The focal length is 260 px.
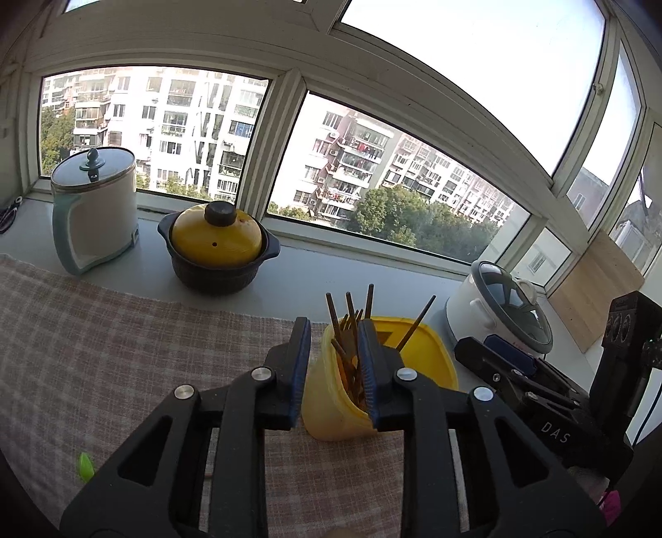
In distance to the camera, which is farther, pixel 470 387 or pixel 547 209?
pixel 547 209

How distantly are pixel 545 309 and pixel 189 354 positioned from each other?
1.460 m

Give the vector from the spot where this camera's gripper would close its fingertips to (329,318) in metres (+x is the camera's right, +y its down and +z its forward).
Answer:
(-0.004, 0.061, 0.295)

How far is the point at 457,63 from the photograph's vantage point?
37.6cm

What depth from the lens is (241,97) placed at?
37.5cm

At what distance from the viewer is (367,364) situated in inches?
3.48

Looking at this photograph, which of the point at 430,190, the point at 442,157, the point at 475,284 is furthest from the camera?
the point at 430,190

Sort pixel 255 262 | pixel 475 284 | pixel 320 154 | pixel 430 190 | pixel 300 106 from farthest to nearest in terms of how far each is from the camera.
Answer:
pixel 430 190 → pixel 320 154 → pixel 475 284 → pixel 300 106 → pixel 255 262

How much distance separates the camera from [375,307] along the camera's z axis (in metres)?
0.496

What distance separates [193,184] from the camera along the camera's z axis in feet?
1.537

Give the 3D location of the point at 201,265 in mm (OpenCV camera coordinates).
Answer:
(-173, 5, 308)

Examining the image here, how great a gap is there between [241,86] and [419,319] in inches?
18.53

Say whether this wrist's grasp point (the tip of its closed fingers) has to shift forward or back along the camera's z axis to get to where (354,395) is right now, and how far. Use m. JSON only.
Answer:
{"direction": "forward", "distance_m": 0.079}

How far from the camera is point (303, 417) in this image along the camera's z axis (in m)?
0.267

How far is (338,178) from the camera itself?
0.528 m

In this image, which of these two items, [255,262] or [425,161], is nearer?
[255,262]

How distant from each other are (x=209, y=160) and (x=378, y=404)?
0.518 metres

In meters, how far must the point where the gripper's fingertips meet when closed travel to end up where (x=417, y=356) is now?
0.202

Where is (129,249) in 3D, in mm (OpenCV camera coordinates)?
(-361, -21, 349)

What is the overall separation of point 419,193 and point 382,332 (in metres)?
0.426

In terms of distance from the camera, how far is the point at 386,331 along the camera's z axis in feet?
0.922

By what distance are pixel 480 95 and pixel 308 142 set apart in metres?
0.425

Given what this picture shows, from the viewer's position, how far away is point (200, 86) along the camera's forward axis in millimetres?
339

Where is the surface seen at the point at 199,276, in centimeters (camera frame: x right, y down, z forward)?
(-18.2, 2.1, 31.5)

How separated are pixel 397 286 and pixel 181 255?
1.507ft

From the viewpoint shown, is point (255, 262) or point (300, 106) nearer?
point (255, 262)

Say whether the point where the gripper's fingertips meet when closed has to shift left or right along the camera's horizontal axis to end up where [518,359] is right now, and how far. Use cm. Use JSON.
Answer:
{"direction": "right", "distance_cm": 16.4}
